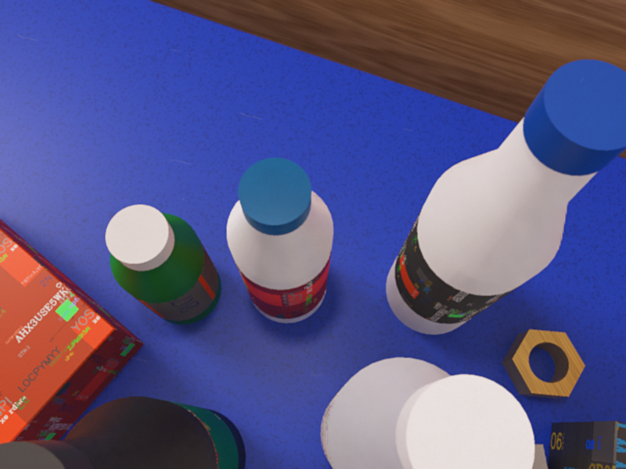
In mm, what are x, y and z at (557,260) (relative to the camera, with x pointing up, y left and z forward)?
(-18, -168, 389)

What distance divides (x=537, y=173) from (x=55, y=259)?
323 millimetres

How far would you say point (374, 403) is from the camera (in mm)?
194

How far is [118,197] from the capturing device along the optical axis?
1.315ft

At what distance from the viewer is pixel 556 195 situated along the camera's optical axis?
0.19m

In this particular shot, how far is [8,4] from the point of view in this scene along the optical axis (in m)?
0.45

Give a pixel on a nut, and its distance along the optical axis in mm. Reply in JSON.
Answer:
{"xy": [559, 356], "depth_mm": 356}

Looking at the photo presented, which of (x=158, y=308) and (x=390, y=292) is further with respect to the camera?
(x=390, y=292)

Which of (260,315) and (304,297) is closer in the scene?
(304,297)

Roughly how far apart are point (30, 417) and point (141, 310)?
97 mm

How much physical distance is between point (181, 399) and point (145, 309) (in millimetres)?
64

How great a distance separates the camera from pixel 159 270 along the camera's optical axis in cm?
28.5

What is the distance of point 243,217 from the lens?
25.1 centimetres

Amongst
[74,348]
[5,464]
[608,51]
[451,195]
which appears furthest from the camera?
[608,51]

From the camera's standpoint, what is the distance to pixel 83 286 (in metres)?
0.38

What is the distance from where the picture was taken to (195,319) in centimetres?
36.5

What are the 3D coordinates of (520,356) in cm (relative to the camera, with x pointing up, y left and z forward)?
(-7.5, -12.7, 34.7)

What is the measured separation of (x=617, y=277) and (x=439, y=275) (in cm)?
19.2
